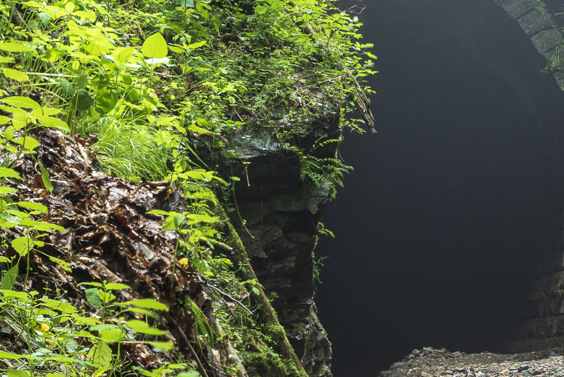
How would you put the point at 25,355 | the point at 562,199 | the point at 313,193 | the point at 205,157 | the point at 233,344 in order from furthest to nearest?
1. the point at 562,199
2. the point at 313,193
3. the point at 205,157
4. the point at 233,344
5. the point at 25,355

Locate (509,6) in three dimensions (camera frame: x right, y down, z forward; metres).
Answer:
(4.76, -3.80, 16.33)

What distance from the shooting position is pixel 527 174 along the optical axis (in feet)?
59.5

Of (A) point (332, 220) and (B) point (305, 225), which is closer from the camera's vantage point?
(B) point (305, 225)

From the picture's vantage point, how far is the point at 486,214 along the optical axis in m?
19.2

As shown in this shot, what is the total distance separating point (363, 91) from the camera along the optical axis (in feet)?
29.5

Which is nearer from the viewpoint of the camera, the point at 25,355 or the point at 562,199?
the point at 25,355

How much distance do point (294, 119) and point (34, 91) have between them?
12.0 ft

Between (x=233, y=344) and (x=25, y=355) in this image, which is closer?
(x=25, y=355)

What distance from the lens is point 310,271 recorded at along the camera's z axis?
25.2 feet

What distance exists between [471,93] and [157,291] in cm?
1659

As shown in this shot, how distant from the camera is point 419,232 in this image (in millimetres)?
20267

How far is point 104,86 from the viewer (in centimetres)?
357

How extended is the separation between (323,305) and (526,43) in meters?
7.77

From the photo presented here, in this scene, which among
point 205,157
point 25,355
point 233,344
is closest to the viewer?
point 25,355

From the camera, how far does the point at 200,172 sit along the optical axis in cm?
364

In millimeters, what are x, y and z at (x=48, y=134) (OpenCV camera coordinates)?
(-1154, -266, 3404)

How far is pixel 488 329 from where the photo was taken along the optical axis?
18.5 meters

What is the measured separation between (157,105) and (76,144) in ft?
2.39

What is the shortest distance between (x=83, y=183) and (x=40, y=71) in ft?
2.59

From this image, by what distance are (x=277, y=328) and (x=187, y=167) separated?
1.44 metres

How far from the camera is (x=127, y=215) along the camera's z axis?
329 centimetres

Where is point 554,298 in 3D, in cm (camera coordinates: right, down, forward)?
(607, 255, 1664)
